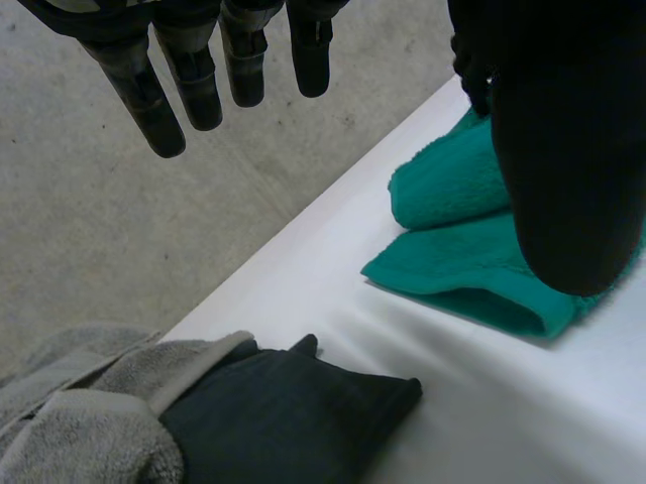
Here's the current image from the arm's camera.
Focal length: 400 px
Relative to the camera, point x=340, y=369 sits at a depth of 26.2 cm.
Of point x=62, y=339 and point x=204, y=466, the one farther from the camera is point x=62, y=339.
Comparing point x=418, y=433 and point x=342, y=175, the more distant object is point x=342, y=175.
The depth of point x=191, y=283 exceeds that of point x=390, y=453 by 49.1 cm.
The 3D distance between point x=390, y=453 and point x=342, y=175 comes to 61.5 cm.
